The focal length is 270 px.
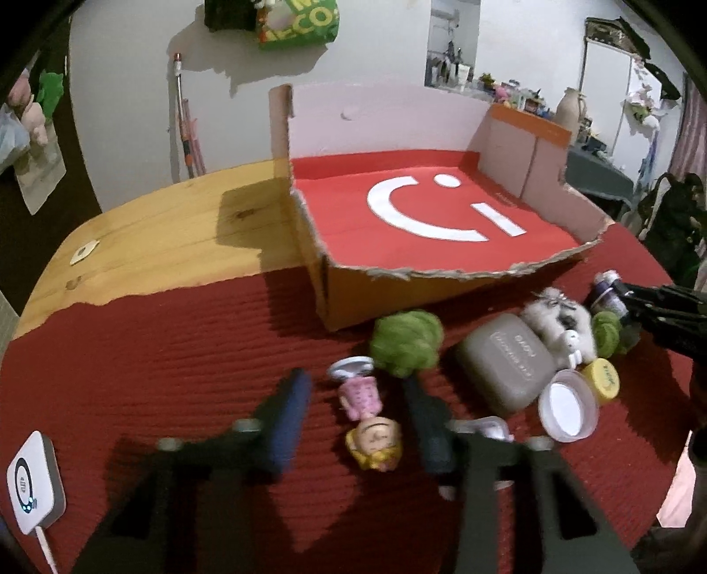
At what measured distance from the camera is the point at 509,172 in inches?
10.88

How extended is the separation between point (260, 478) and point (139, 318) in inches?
5.94

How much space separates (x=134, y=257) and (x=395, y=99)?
320mm

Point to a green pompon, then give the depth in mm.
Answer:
(407, 340), 117 mm

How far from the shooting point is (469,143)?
291 mm

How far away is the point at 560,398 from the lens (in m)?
0.112

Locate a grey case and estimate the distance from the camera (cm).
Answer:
(504, 362), 11.2 cm

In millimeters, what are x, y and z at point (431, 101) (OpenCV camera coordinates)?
(90, -242, 242)

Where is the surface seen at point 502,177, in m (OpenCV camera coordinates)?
(0.195, -0.171, 0.289)

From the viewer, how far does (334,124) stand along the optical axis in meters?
0.237

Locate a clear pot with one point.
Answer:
(566,411)

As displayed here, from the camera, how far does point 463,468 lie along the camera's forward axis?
61 mm

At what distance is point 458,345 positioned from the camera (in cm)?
12.6

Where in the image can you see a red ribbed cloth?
(177, 353)

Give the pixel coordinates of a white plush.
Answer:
(561, 322)

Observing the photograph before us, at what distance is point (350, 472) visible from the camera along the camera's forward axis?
0.322 feet

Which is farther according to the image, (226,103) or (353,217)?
(226,103)

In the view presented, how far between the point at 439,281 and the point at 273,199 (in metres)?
0.209

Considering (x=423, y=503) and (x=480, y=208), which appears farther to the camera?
(x=480, y=208)

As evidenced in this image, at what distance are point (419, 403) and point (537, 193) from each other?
0.985 feet

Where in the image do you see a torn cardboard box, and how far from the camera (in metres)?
(336,300), 0.125 metres

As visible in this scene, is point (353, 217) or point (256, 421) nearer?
point (256, 421)

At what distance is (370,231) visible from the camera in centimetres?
20.5
